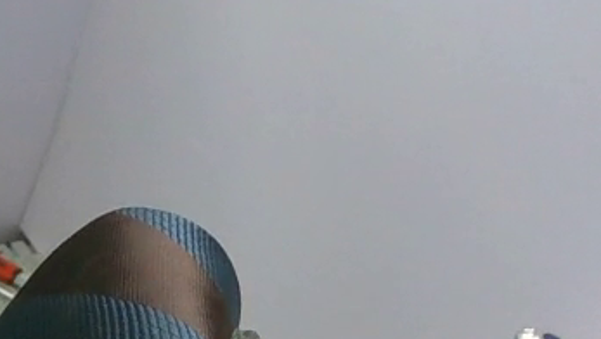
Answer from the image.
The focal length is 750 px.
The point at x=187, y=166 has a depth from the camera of 0.851 m.
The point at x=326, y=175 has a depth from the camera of 0.733 m.
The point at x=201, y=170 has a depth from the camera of 0.838 m.
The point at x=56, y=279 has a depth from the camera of 0.138 m.
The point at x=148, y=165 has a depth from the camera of 0.894 m.
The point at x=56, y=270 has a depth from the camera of 0.140 m.
